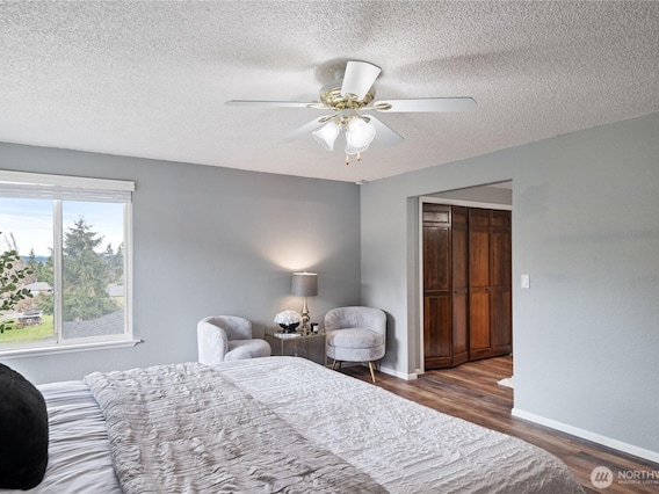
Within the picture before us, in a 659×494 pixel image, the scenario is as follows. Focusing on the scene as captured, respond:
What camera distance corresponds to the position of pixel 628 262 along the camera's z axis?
10.3ft

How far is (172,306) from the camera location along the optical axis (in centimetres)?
441

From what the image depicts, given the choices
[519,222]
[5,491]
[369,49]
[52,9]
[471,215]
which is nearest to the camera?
[5,491]

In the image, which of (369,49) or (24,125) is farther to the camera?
(24,125)

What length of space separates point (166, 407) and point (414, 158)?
3.28m

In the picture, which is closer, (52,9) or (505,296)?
(52,9)

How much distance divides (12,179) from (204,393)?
288 cm

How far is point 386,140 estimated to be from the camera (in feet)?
8.91

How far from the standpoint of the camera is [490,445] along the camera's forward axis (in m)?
1.75

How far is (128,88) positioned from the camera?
255 cm

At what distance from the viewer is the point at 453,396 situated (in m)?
4.40

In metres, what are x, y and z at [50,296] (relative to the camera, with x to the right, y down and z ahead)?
(-2.57, 0.45, 3.92)

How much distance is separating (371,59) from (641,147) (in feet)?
7.21

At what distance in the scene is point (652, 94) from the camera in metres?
2.68

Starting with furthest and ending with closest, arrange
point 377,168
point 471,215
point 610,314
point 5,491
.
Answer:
point 471,215
point 377,168
point 610,314
point 5,491

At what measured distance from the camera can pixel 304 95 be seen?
268cm

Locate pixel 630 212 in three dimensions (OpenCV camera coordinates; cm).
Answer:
(218, -25, 313)

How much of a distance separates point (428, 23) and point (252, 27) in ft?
2.54

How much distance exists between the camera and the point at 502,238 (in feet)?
20.2

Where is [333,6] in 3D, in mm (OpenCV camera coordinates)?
(16, -975, 1736)

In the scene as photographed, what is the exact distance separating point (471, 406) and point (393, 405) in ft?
7.45

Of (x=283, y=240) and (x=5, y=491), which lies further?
(x=283, y=240)

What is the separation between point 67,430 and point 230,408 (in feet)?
2.20
